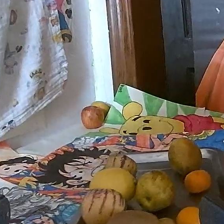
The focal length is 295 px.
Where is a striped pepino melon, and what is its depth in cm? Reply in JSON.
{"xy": [103, 207], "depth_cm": 31.6}
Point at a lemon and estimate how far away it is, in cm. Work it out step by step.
Location: (113, 182)
Opposite edges: (94, 174), (135, 188)
Span in the image = √((135 − 94)² + (188 − 174)²) = 43 px
Physical span ≈ 5.6 cm
Depth = focal length × physical span / span in the image = 295 × 5.6 / 43 = 38.4 cm
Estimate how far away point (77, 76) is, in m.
0.808
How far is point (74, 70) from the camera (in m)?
0.798
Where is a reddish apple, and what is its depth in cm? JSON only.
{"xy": [93, 115], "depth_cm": 75.7}
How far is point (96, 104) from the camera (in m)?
0.812
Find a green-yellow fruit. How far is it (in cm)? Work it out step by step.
Location: (155, 190)
Opposite edges: (133, 198), (173, 184)
Span in the image = √((173 − 133)² + (198 − 184)²) = 42 px
Physical span ≈ 5.1 cm
Depth = focal length × physical span / span in the image = 295 × 5.1 / 42 = 35.8 cm
